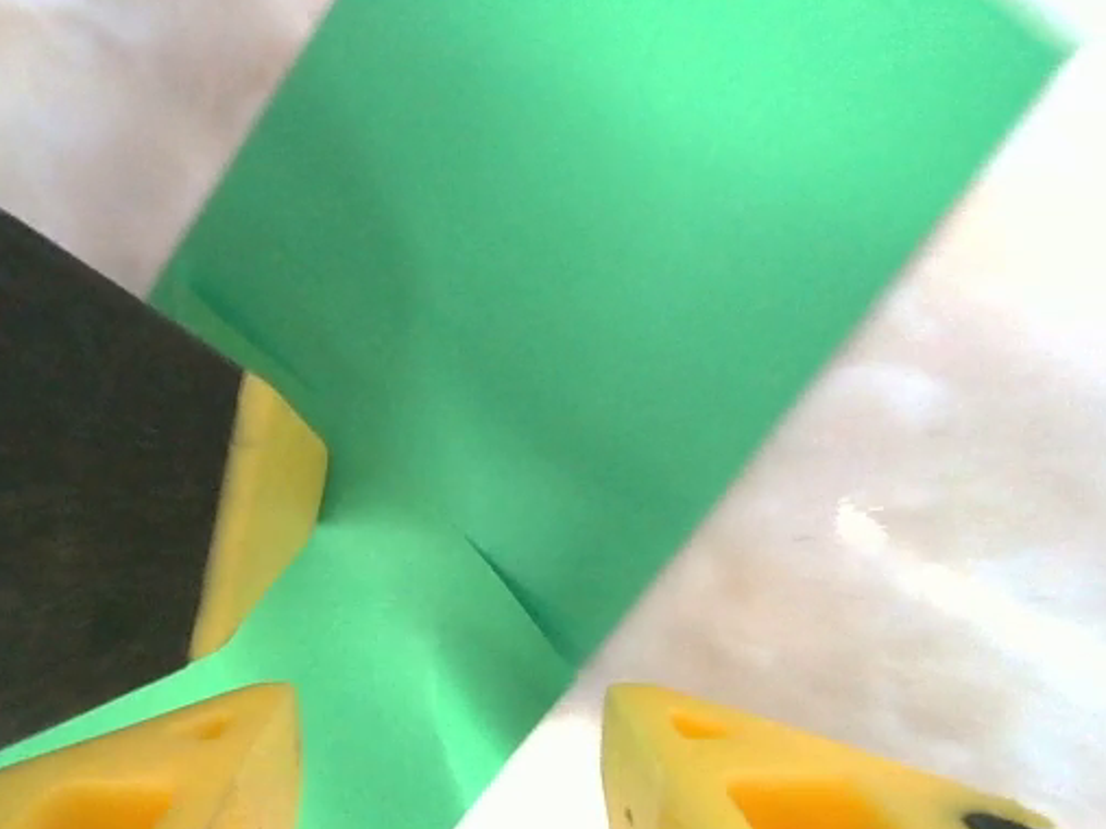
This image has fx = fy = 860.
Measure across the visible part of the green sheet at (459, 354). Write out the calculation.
Physical span ≈ 9.2 cm
Edges: (226, 179), (692, 529)
Apparent span = √((692 − 226)² + (529 − 179)²) = 583 px
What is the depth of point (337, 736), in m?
0.136
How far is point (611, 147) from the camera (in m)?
0.124
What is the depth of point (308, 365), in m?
0.137
